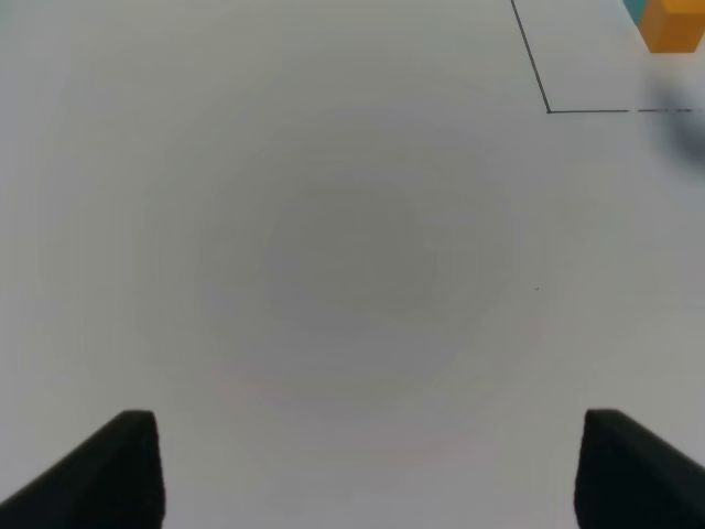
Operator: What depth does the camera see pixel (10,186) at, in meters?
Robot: 0.459
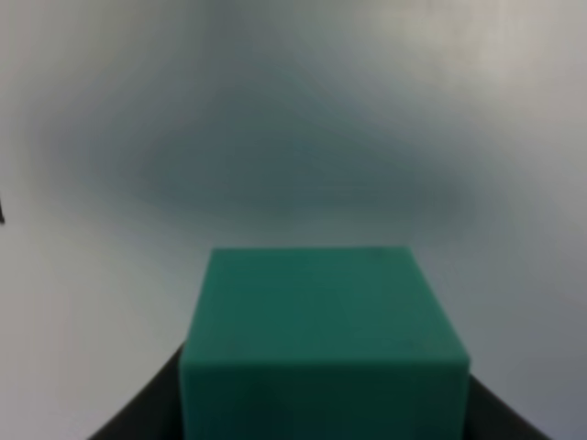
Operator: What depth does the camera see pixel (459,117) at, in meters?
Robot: 0.188
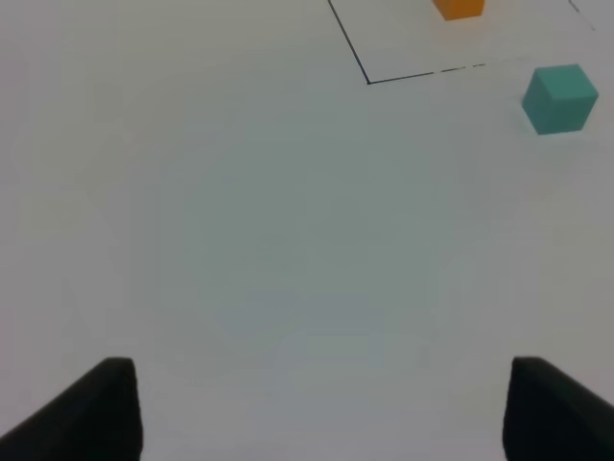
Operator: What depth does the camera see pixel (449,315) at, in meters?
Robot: 0.392
